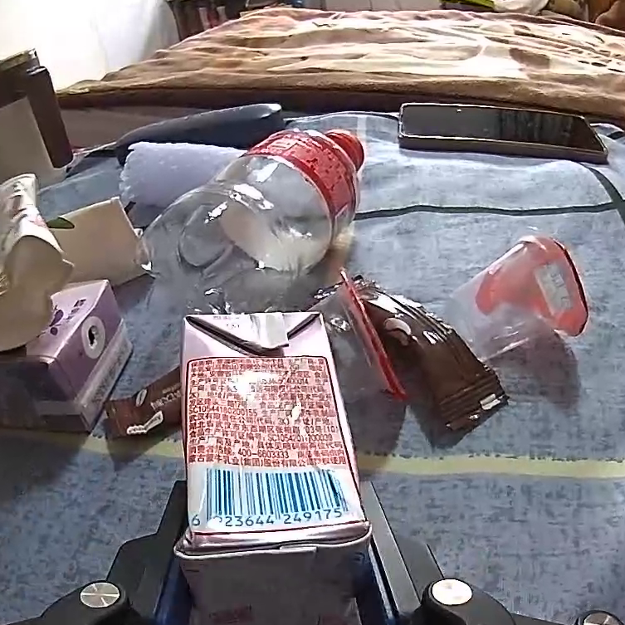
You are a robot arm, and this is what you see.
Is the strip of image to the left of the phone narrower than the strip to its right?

no

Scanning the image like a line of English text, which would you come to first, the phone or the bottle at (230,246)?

the bottle

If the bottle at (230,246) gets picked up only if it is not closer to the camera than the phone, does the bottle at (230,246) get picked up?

no

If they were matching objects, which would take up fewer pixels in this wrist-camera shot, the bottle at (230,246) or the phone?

the phone

